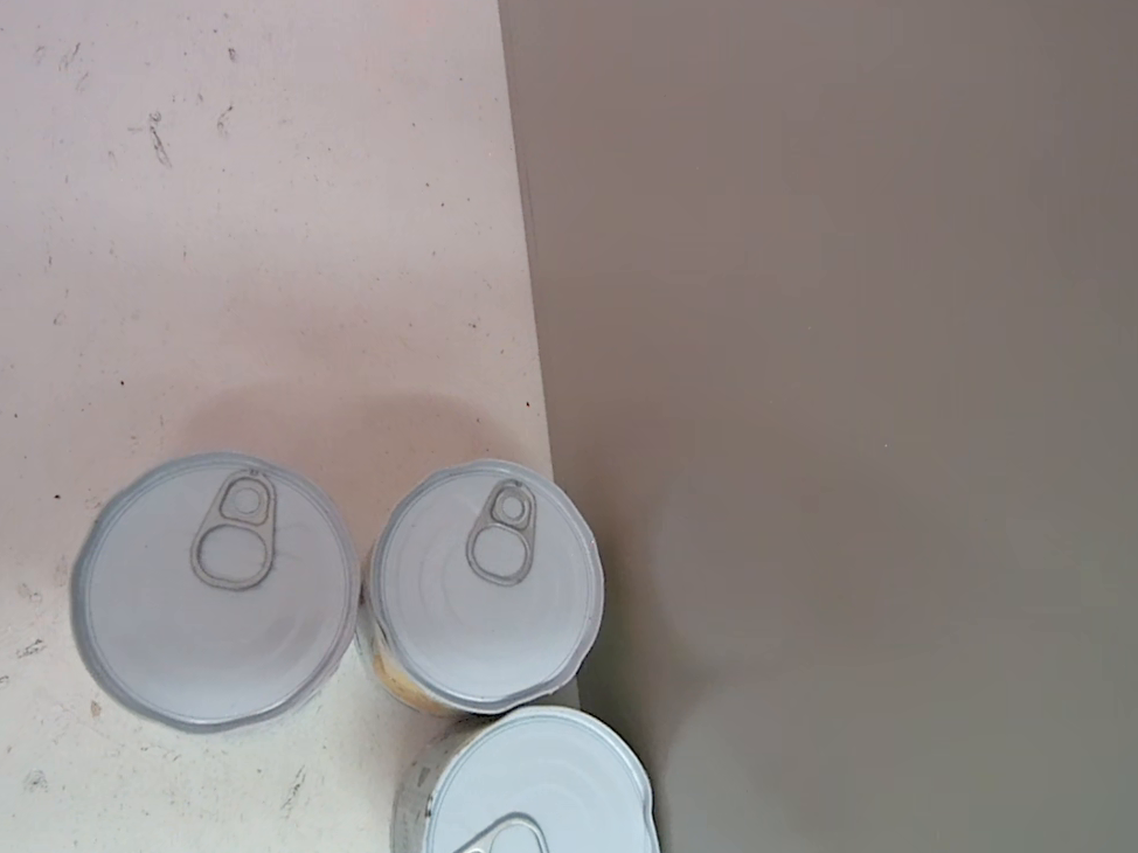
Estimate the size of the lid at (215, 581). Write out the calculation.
Real size: about 7.2 cm
Edge pixels: (215, 453), (215, 729)
Apparent size = 729 - 453 = 276 px
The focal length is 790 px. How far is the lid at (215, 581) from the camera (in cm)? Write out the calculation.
Depth = focal length * real size / apparent size = 790 * 7.2 / 276 = 20.6 cm
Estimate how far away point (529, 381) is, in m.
0.34
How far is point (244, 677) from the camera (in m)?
0.21
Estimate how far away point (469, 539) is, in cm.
24.7
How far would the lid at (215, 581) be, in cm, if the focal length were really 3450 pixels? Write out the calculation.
Depth = focal length * real size / apparent size = 3450 * 7.2 / 276 = 90.0 cm
